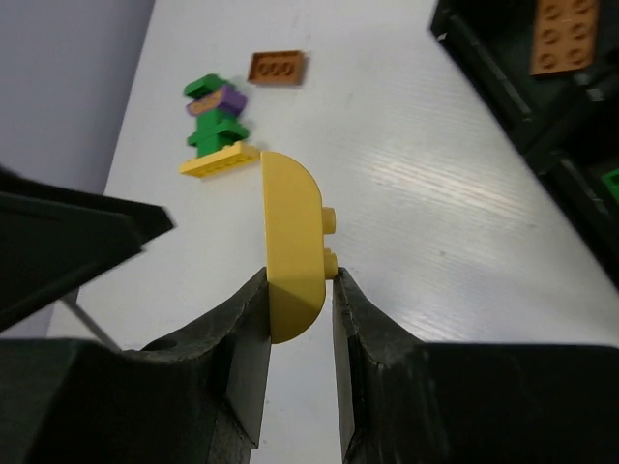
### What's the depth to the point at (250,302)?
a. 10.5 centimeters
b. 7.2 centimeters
a. 10.5 centimeters

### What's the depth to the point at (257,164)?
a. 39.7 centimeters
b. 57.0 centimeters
a. 39.7 centimeters

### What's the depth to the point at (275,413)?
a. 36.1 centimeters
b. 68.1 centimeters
a. 36.1 centimeters

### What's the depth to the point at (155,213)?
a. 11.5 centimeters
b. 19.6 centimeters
b. 19.6 centimeters

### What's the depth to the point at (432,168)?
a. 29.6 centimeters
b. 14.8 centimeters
a. 29.6 centimeters

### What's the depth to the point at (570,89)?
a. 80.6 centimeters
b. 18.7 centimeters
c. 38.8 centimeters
b. 18.7 centimeters

